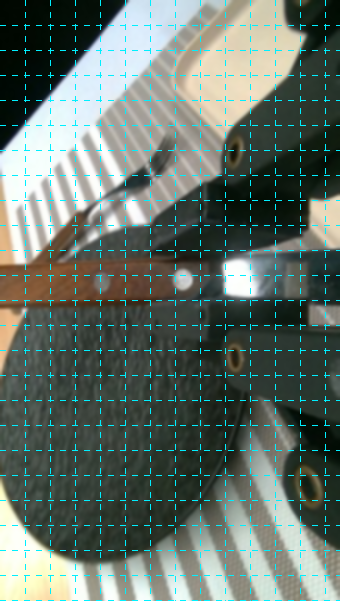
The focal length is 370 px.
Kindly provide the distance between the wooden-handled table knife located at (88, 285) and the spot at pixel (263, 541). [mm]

148 mm

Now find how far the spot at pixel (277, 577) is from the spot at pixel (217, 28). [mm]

386 mm

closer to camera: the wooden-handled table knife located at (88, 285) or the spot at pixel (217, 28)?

the wooden-handled table knife located at (88, 285)

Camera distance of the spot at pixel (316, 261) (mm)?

84 mm

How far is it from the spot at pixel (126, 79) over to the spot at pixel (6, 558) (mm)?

452 mm

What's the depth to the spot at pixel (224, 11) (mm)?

315 mm

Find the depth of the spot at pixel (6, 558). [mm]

283 mm

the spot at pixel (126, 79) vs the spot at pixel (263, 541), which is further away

the spot at pixel (126, 79)

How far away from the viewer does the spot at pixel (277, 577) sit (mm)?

159 mm

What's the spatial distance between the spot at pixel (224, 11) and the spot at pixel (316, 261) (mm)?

325 mm

